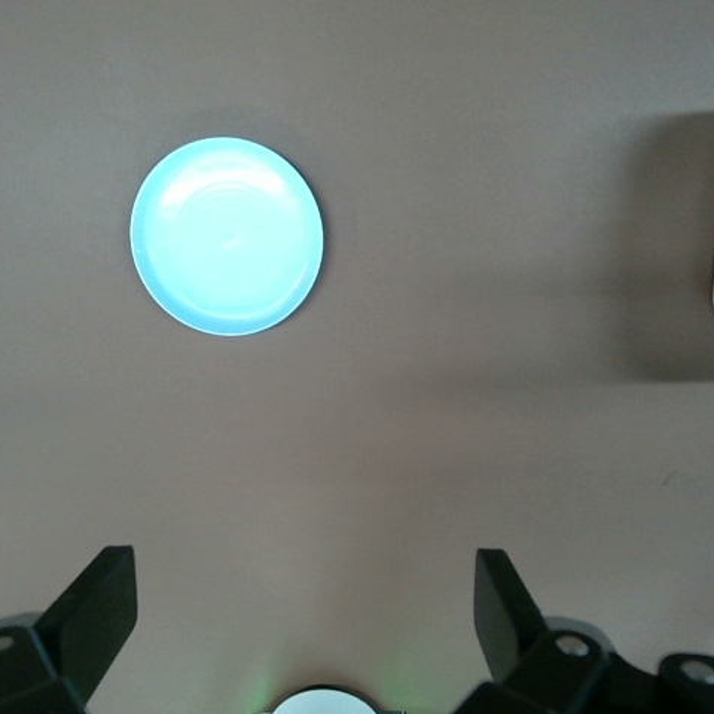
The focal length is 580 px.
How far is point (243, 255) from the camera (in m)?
0.562
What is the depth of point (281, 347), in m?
0.590
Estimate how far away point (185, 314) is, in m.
0.571
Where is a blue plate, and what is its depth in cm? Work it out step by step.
Location: (225, 216)
Endpoints: (226, 139), (226, 335)
Apparent size = 335 - 139 = 196 px
Real size ≈ 18.4 cm
Distance from the camera = focal length · real size / apparent size = 580 · 18.4 / 196 = 54.4 cm
